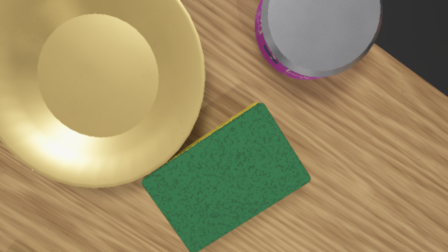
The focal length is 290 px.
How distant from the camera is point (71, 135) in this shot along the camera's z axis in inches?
9.05

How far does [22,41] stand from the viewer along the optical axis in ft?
0.713

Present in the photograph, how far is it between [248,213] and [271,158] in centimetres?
4.6

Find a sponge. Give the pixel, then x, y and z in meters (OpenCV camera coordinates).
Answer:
(226,177), at (0.002, 0.040, 0.218)

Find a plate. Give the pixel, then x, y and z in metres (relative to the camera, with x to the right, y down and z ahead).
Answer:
(89, 72), at (-0.109, -0.043, 0.228)

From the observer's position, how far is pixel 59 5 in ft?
0.714

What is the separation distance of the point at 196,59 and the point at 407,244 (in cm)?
24.5

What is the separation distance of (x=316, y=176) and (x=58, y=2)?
251 millimetres

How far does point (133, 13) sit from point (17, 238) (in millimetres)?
218

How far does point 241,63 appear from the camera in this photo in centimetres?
23.8

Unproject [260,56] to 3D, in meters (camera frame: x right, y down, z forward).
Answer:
(0.029, -0.056, 0.239)

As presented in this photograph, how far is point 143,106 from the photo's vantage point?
233mm

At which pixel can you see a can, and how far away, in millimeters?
(318, 20), 204 millimeters

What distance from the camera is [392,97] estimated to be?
24.8cm

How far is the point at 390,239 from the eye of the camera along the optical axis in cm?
26.0

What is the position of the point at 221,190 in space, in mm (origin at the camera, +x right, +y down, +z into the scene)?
(-2, 49, 219)

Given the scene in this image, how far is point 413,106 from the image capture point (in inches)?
9.84
